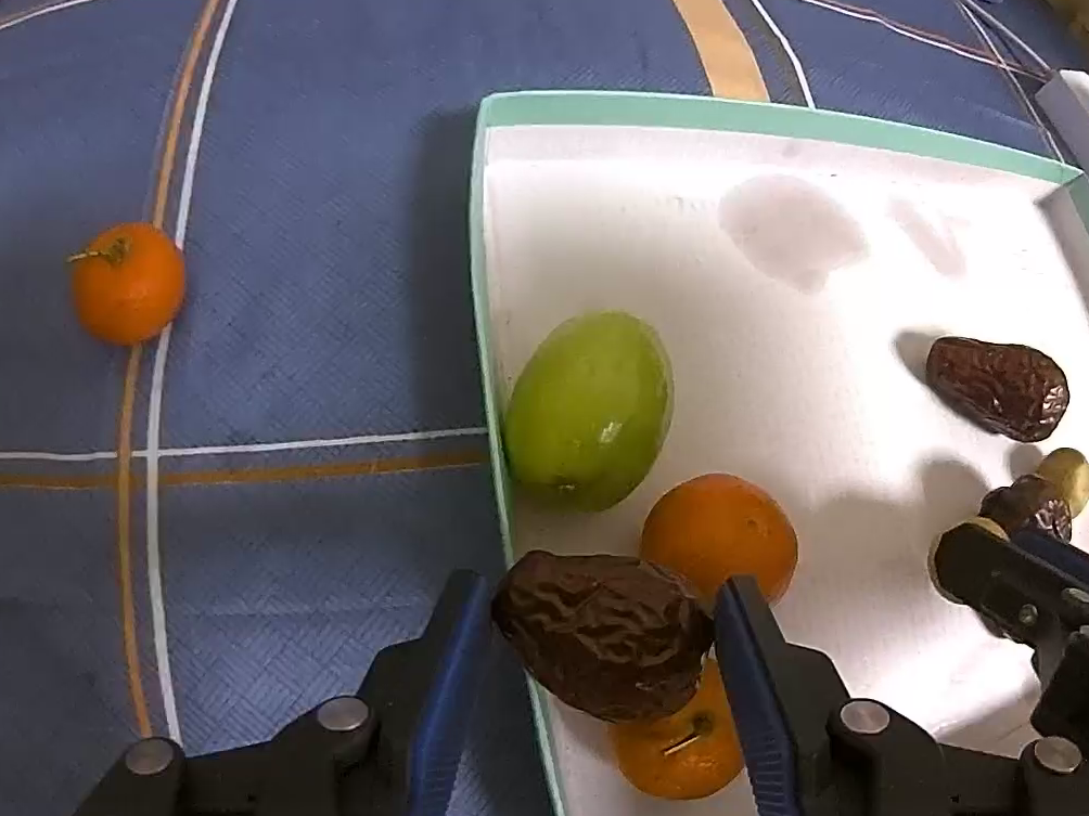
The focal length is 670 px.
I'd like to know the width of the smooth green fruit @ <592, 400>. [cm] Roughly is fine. Close to 4 centimeters.
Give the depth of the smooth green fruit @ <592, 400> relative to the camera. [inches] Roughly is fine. It's roughly 6 inches from the lens.
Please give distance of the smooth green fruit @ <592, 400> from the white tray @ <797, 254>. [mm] Roughly 115 millimeters in a straight line.
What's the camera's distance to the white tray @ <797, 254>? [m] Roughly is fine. Looks like 0.22 meters.
